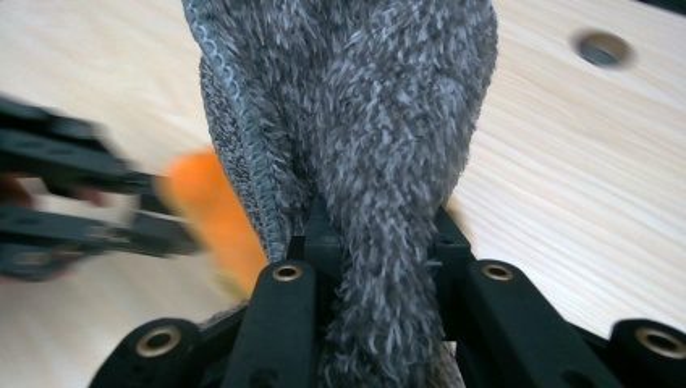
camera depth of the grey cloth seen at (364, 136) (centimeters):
7.4
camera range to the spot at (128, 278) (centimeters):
23.1
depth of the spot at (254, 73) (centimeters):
9.1
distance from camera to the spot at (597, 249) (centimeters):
22.9
